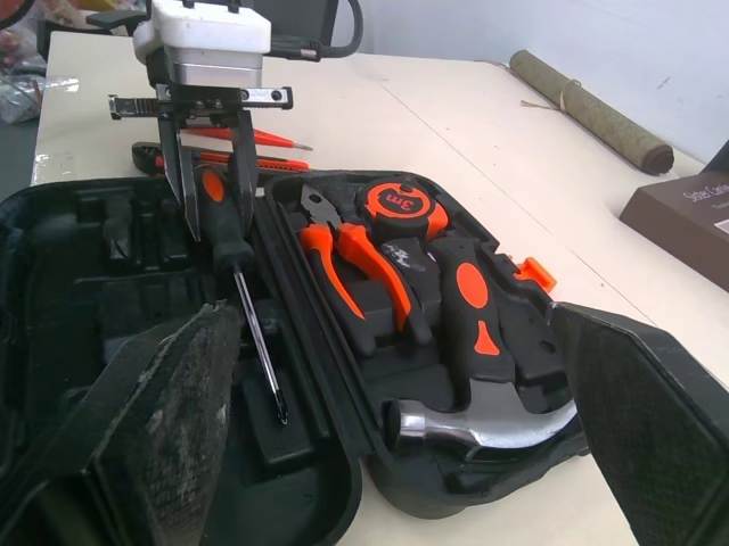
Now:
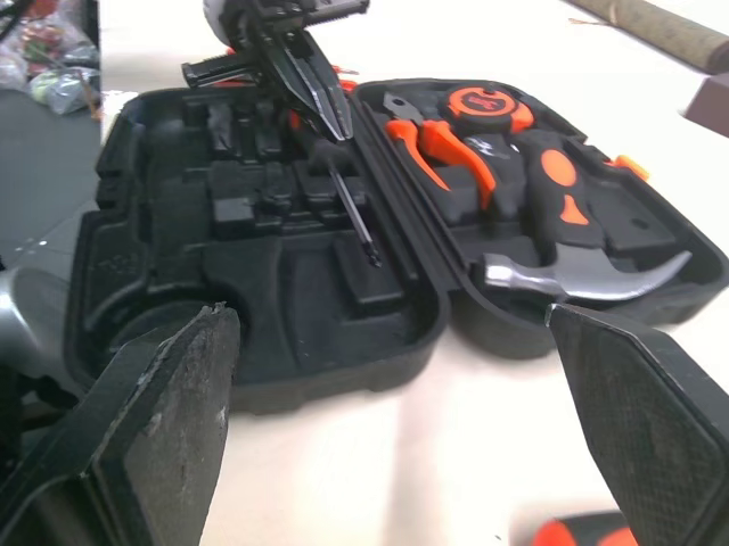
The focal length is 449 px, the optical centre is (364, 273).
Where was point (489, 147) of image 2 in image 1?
[405, 256]
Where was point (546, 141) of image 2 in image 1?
[460, 250]
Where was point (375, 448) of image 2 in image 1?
out of view
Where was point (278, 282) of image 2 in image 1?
hidden
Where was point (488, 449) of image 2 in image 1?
out of view
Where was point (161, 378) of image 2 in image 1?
on the gripper
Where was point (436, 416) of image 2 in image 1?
out of view
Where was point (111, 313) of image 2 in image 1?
out of view
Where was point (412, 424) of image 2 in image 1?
out of view
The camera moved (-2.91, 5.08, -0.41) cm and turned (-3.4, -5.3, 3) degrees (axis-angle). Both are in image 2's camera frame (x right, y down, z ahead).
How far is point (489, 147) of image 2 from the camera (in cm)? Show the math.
Same point in image 1: (405, 256)
Lens distortion: small
Without the rotation = (405, 256) rotated by (3.4, 5.3, -3) degrees = (446, 226)
Parallax in y = 226 − 147 = 79 px
Pixels from centre = 226 − 273 = -47 px
Depth = (focal length × move down − pixels from centre × move ahead) ÷ parallax = (449 × 5.08 − (-47) × (-0.41)) ÷ 79 = (2280.92 − 19.27) ÷ 79 = 2261.65 ÷ 79 = 28.6 cm
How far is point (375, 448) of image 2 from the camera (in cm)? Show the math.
Same point in image 1: out of view, so can't triangulate
Depth by eye ≈ 16.3 cm
